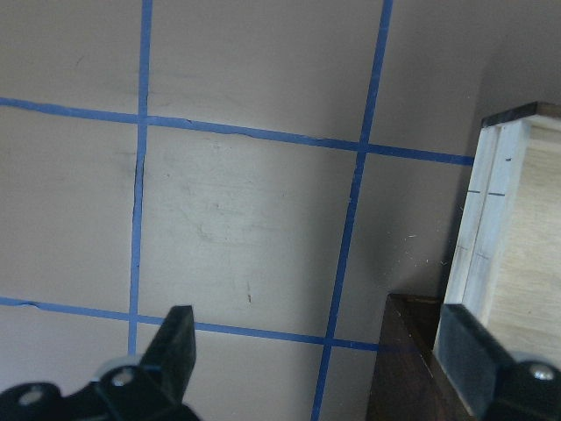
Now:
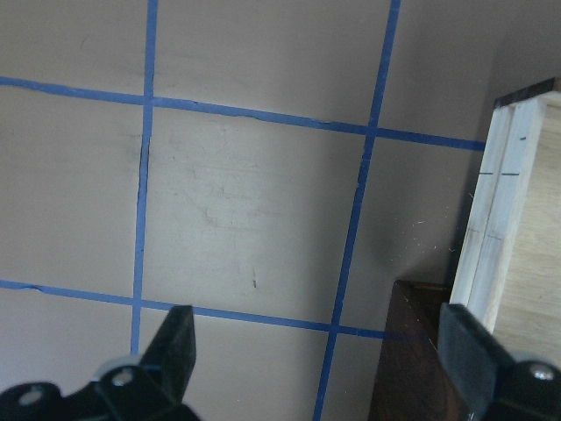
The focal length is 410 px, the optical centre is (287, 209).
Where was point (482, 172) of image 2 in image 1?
[470, 190]
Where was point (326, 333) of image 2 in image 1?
[321, 346]
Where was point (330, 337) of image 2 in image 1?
[324, 350]
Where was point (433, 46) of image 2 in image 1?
[422, 64]
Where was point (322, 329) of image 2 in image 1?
[316, 342]
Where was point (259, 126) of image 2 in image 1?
[252, 144]
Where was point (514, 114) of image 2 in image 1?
[500, 135]
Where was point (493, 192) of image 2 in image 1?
[481, 211]
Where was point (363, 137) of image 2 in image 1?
[354, 153]
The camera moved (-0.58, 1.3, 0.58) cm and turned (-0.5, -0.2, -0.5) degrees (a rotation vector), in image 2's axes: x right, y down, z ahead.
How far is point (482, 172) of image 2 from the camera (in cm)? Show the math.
In image 1: (470, 190)
Lens distortion: small
With the camera's turn undone = (470, 190) rotated by (0.5, 0.2, 0.5) degrees = (472, 188)
Disparity in y = 188 - 172 = 16 px
Pixels from centre = 188 - 209 = -21 px
Depth = (focal length * move down - pixels from centre * move ahead) / disparity = (410 * 1.3 - (-21) * 0.58) / 16 = (533 - (-12.18)) / 16 = 545.18 / 16 = 34.1 cm
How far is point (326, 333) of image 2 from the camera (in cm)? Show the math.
In image 1: (321, 346)
Lens distortion: small
With the camera's turn undone = (321, 346) rotated by (0.5, 0.2, 0.5) degrees = (321, 342)
Disparity in y = 342 - 333 = 9 px, too small to triangulate
Estimated depth: about 49.6 cm
